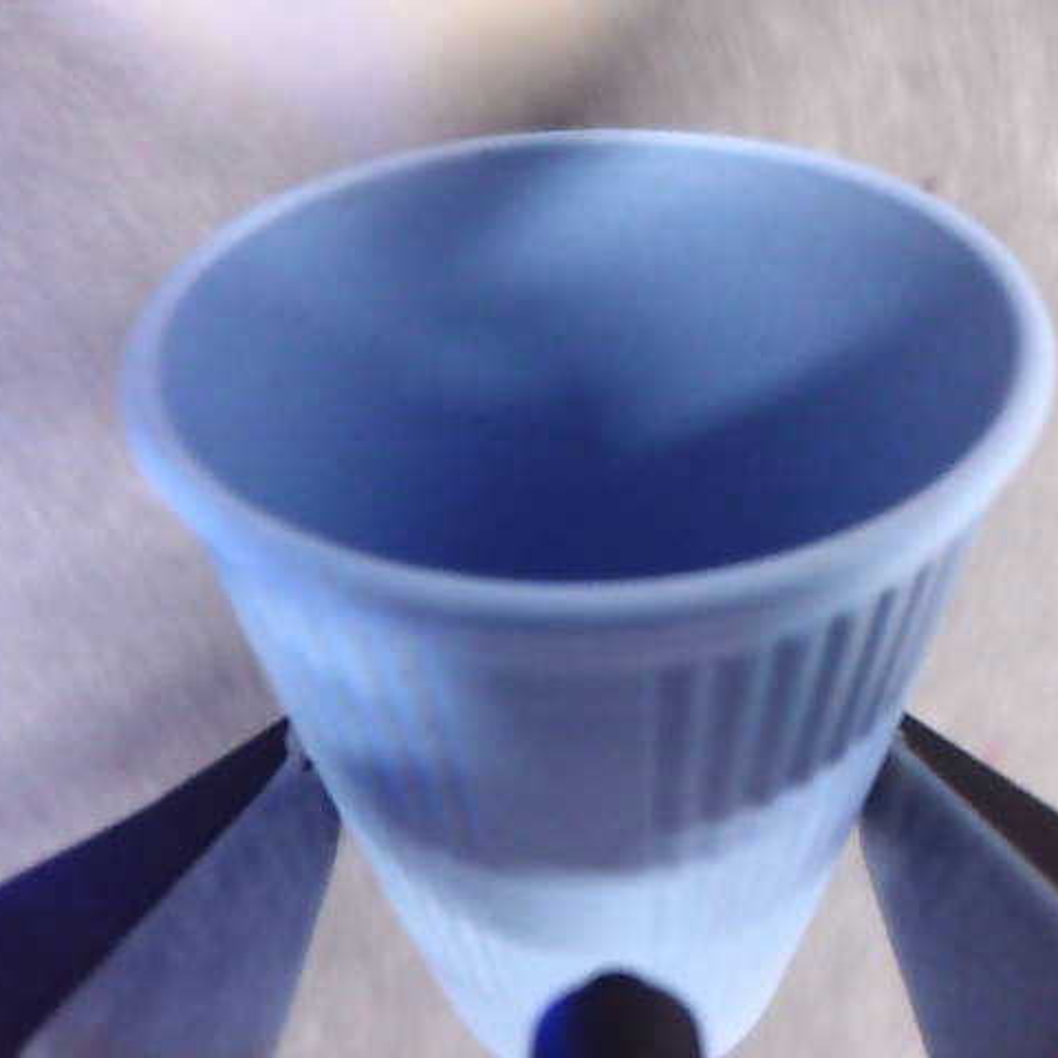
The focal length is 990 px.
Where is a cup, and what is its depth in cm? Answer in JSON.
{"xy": [587, 452], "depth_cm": 15.0}
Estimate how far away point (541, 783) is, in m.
0.082
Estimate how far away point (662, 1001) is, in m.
0.088
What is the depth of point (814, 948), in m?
0.268
